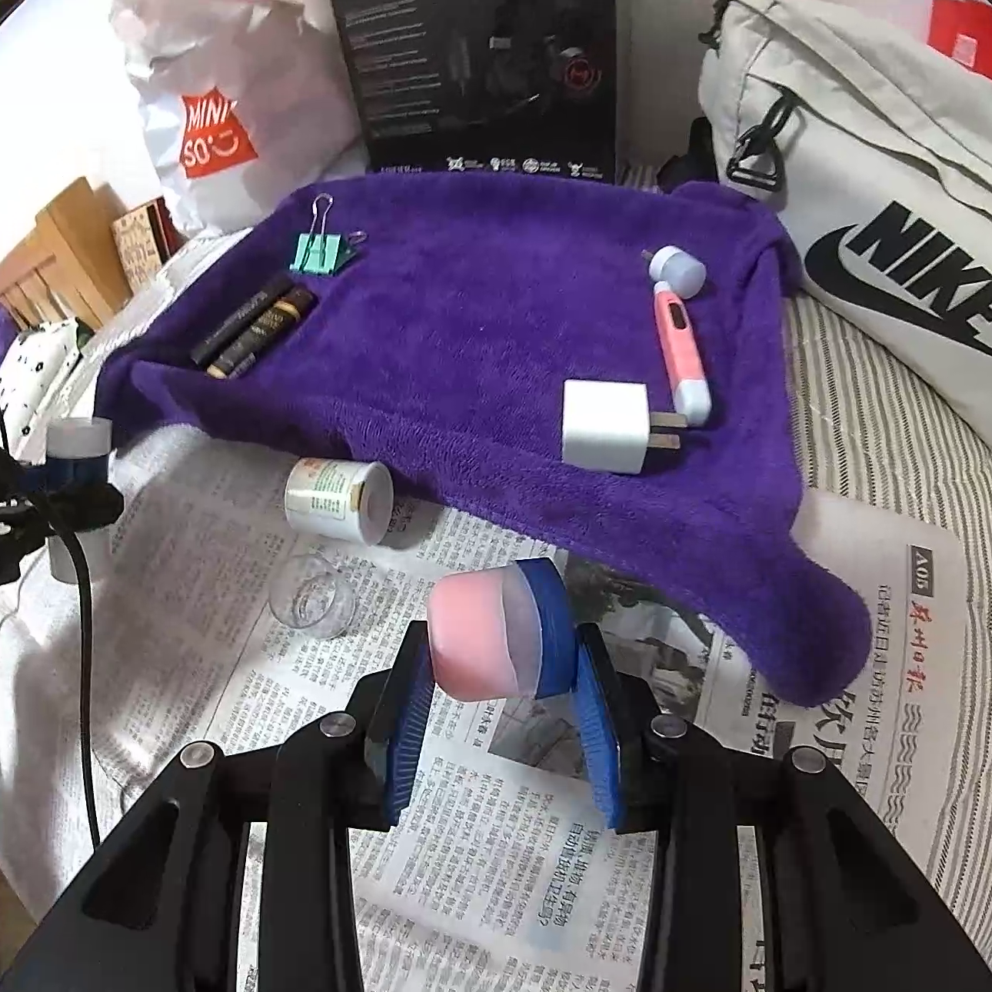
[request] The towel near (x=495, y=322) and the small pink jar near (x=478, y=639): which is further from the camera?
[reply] towel
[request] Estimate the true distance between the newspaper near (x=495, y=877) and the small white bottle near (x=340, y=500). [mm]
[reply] 131
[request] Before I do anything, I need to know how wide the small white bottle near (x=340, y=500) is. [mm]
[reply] 27
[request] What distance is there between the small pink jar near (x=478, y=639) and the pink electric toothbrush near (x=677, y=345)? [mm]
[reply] 146
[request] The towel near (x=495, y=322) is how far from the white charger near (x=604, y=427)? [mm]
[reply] 101
